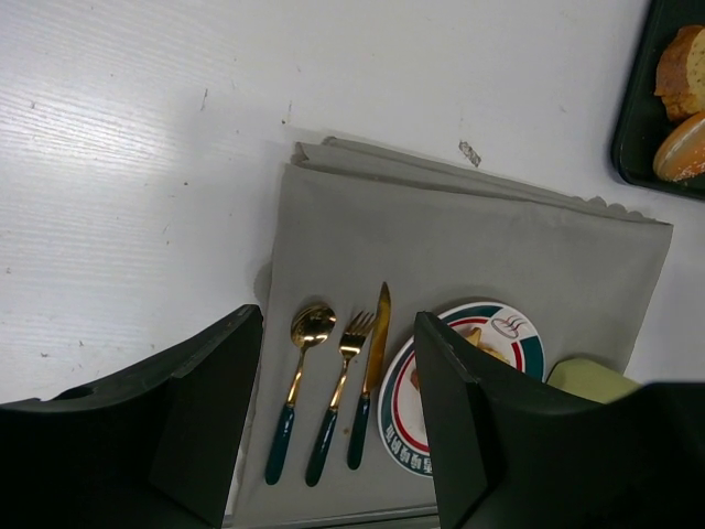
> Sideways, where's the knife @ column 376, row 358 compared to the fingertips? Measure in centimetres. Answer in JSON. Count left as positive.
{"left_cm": -2.8}
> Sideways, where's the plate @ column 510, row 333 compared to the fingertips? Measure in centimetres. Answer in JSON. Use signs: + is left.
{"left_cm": -17.2}
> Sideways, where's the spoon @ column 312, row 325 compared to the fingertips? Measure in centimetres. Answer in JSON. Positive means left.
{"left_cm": 3.0}
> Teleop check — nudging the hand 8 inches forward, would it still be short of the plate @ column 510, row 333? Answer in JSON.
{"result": false}
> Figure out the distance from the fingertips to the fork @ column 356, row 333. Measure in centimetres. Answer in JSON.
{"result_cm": 25.6}
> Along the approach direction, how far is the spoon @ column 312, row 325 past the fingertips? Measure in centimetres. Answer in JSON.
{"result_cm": 11.8}
